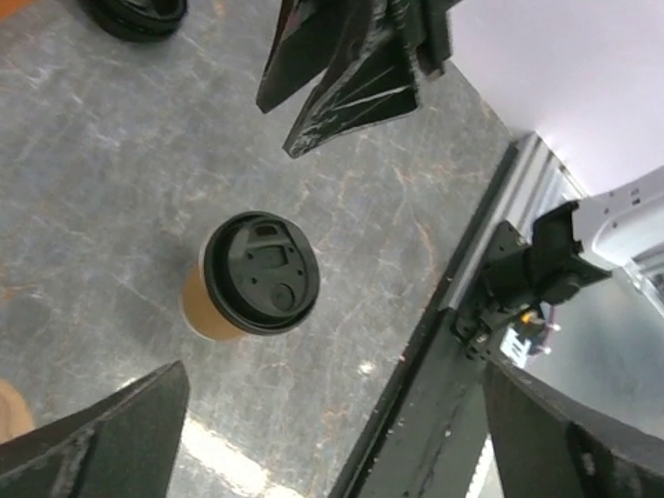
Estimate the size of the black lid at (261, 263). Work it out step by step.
Actual span ≈ 8.4 cm
Edge pixels: (261, 213), (261, 334)
Span in pixels = 334 - 213 = 121 px
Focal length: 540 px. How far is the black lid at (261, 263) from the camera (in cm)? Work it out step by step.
Depth = focal length * actual span / span in pixels = 540 * 8.4 / 121 = 37.5 cm
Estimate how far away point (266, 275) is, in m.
0.36
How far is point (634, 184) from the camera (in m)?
0.49
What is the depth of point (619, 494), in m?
0.08
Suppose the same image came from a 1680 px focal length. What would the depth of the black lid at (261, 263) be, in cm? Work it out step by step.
Depth = focal length * actual span / span in pixels = 1680 * 8.4 / 121 = 116.6 cm
